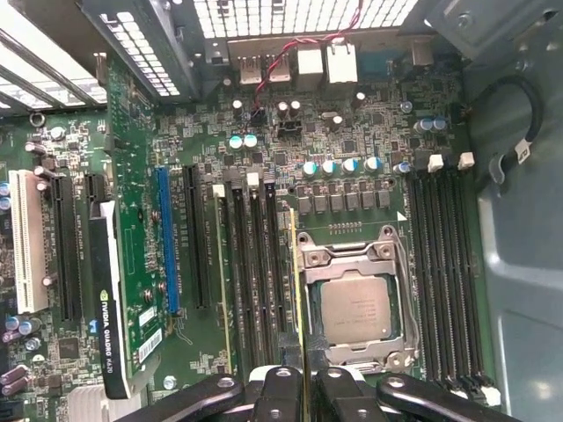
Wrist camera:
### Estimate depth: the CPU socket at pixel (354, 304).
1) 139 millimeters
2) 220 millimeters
2

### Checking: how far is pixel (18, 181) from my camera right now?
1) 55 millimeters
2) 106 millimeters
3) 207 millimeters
3

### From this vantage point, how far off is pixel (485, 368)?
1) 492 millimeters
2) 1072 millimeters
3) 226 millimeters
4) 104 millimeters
3

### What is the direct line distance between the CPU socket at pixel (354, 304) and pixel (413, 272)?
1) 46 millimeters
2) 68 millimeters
1

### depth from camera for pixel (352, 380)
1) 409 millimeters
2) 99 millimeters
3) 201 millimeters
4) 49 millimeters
2

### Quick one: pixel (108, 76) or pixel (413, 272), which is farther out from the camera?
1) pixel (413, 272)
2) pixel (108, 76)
1

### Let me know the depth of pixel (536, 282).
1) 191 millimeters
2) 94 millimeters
1

